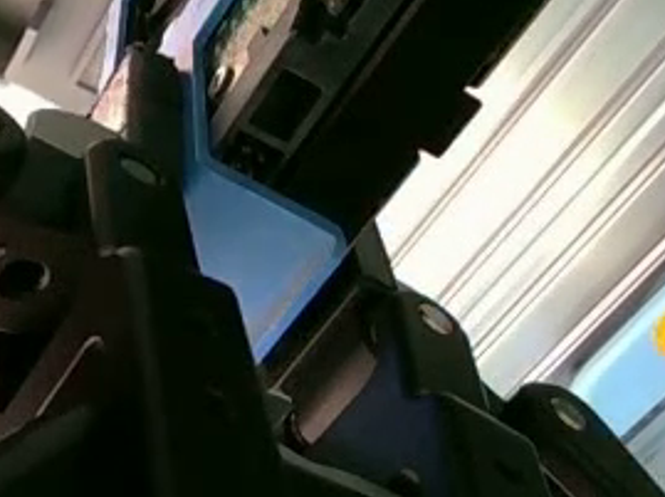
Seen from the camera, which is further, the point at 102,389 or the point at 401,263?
the point at 401,263

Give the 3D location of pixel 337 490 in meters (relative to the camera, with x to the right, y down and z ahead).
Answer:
(0.000, 0.023, 0.096)

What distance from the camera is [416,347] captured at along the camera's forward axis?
0.126 meters

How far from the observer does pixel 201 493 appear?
0.076 meters

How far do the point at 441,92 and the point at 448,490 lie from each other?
0.058 m

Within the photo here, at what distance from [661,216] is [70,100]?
31.7 cm

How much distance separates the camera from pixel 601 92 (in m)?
0.512

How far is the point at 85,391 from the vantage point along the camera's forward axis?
9.2cm

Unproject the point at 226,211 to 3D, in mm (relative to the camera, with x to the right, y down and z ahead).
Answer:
(-15, -5, 135)

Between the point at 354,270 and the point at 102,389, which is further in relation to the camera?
the point at 354,270

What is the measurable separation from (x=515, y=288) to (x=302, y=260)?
1.457ft

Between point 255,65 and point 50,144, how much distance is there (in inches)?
1.33

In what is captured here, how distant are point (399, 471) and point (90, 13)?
385mm

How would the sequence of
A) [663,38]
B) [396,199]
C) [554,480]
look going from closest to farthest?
[554,480] → [663,38] → [396,199]

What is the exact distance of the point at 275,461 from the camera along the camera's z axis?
84mm

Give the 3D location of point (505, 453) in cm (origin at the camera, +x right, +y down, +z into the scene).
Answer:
(1.7, 2.1, 10.6)

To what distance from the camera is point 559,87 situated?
508 millimetres

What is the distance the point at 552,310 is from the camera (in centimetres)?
58.3

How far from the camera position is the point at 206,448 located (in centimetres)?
8.0

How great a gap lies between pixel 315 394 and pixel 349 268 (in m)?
0.020

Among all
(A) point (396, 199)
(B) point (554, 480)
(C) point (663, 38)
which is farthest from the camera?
(A) point (396, 199)

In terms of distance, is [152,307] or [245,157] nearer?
[152,307]

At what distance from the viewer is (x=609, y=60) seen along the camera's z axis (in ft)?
1.648
